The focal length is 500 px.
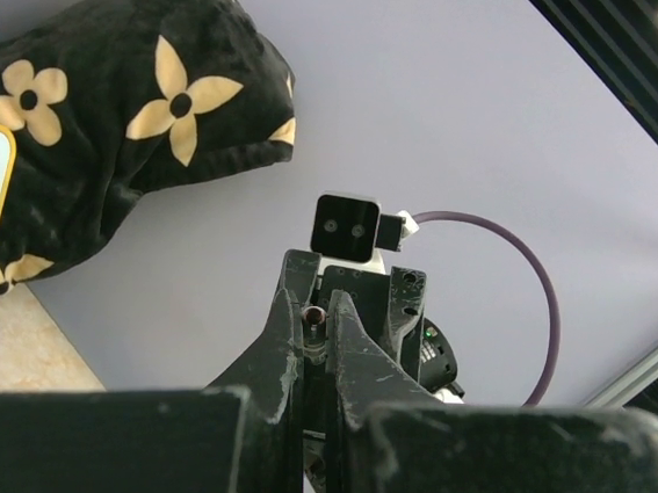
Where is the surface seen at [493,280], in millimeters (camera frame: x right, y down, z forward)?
(269, 55, 829)

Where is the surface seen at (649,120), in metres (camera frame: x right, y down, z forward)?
(1.615, -0.640, 2.533)

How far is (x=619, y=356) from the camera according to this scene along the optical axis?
827 millimetres

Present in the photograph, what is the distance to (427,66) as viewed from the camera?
2.679ft

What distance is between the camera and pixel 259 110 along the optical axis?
2.298 ft

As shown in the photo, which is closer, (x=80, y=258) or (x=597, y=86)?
(x=80, y=258)

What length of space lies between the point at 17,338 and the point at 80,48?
397mm

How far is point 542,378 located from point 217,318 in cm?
54.6

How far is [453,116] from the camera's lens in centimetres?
81.9

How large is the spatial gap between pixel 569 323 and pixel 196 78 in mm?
689

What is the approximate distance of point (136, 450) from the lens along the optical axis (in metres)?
0.032

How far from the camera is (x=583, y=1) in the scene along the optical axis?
95.10 inches

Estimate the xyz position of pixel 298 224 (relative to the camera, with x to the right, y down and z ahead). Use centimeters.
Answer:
(-5.1, -3.7, 83.9)

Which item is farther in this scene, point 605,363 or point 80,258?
point 605,363

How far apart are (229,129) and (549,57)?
53.1cm

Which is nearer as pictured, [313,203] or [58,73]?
[58,73]

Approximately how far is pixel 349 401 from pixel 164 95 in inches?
25.57

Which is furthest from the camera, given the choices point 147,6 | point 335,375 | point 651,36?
point 651,36

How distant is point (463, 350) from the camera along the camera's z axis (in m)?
0.833

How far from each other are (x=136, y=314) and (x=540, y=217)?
69.3cm

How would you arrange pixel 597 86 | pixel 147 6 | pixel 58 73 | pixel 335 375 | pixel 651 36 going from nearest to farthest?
pixel 335 375, pixel 58 73, pixel 147 6, pixel 597 86, pixel 651 36

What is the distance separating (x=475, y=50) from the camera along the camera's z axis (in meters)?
0.813

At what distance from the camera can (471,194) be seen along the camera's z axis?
2.702ft
